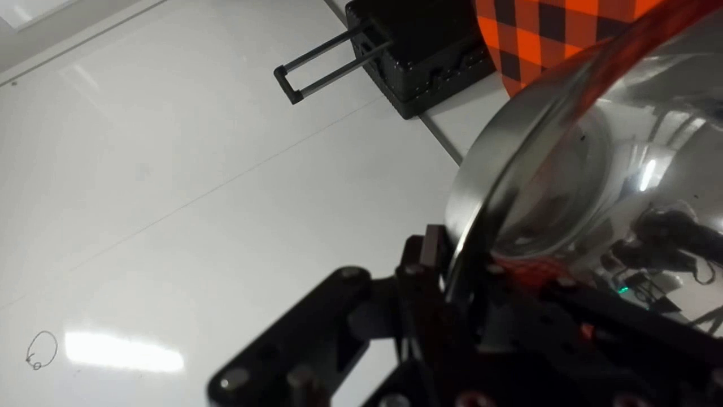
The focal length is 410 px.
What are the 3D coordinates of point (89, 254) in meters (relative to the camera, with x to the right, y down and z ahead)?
(-0.994, 0.186, 1.518)

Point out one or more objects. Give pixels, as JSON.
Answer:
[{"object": "silver bowl", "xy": [632, 146]}]

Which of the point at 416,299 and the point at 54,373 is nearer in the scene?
the point at 416,299

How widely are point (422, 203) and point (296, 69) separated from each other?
790mm

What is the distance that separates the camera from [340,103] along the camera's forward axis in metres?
1.684

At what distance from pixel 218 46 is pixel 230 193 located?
2.513 feet

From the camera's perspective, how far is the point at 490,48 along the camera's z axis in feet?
2.033

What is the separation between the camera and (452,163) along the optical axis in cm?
152.4

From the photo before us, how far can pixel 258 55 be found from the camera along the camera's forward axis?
1839 millimetres

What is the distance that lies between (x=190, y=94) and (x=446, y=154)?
111.0 cm

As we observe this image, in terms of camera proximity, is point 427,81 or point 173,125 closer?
point 427,81

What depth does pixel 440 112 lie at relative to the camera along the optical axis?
5.379 feet

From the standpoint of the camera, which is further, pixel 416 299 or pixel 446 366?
pixel 416 299

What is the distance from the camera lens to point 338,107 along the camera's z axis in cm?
167.7

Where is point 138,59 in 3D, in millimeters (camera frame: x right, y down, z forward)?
(-1016, -660, 1890)

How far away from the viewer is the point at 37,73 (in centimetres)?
191.6

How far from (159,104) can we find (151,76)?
0.562ft

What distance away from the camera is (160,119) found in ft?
5.686
